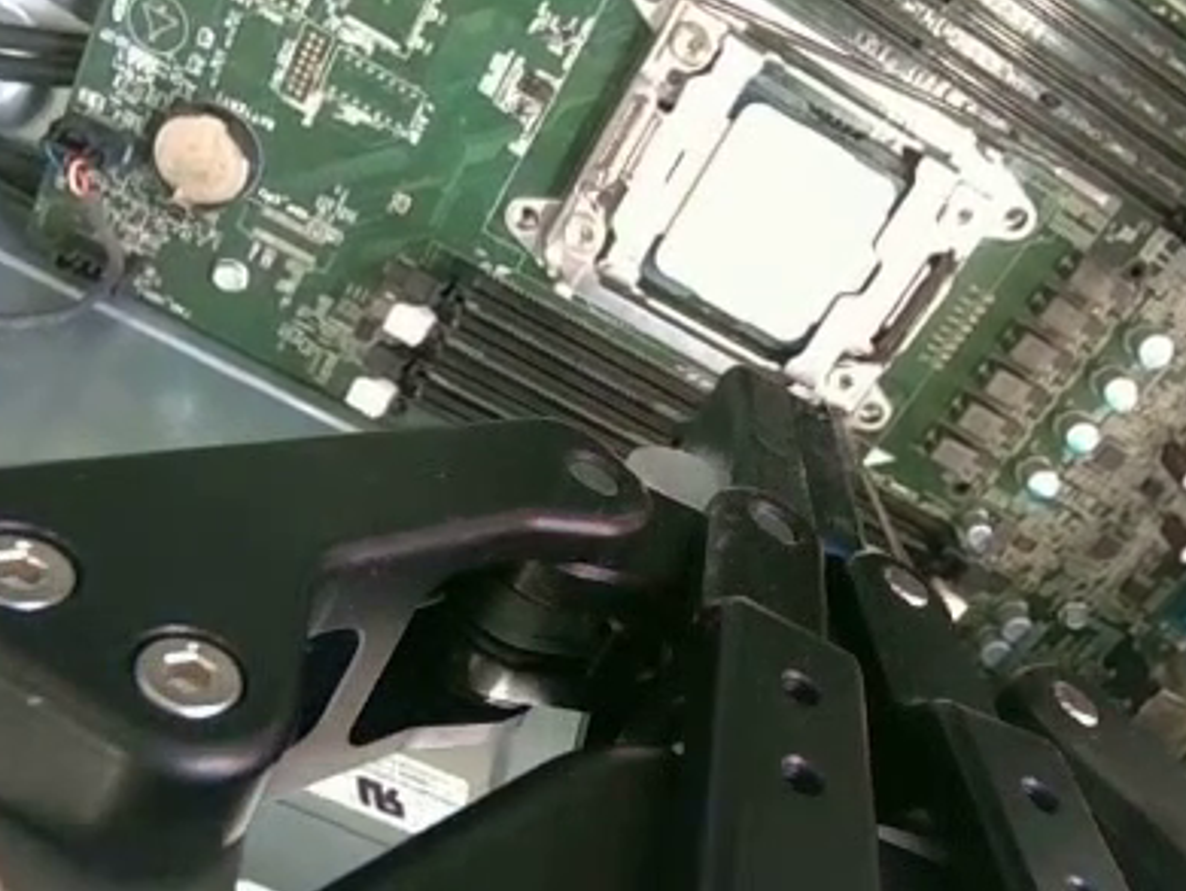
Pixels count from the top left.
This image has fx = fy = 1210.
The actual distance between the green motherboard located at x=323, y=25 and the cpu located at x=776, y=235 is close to 106mm.
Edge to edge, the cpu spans 43mm.
